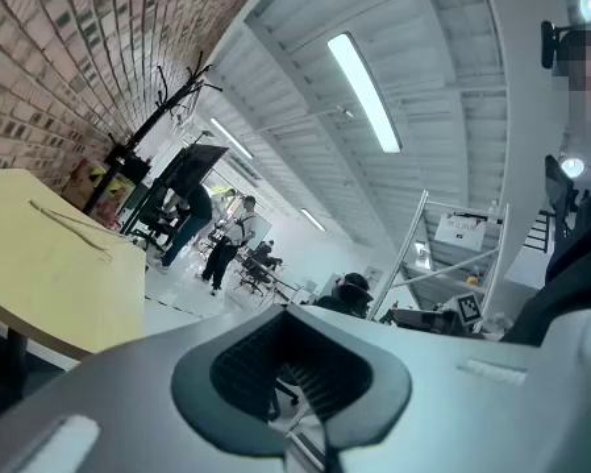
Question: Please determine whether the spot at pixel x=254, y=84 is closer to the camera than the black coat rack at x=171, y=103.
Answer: Nope

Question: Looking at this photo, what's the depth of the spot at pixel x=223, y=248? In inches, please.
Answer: Close to 122.1 inches.

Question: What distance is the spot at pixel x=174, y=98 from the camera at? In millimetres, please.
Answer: About 804 millimetres from the camera.

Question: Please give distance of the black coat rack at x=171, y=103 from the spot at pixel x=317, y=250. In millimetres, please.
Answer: Roughly 4570 millimetres in a straight line.

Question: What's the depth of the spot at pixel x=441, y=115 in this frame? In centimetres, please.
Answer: About 146.1 centimetres from the camera.

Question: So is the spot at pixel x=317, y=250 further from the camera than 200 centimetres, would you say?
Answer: Yep

